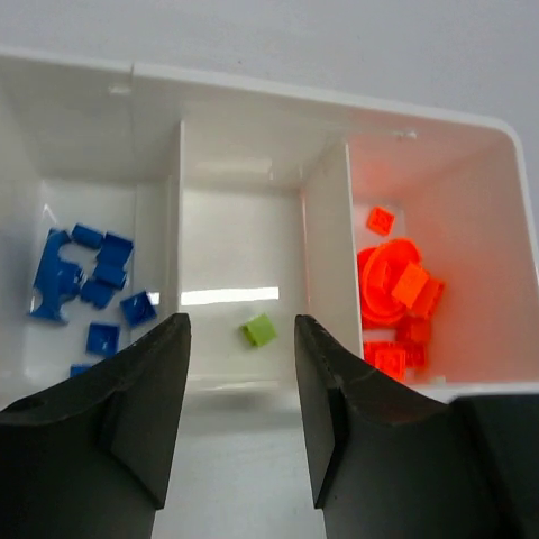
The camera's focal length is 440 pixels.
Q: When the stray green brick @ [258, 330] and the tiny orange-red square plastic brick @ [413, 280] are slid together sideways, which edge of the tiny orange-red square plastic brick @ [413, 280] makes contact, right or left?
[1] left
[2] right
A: 1
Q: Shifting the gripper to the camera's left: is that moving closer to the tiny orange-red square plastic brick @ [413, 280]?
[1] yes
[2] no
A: 2
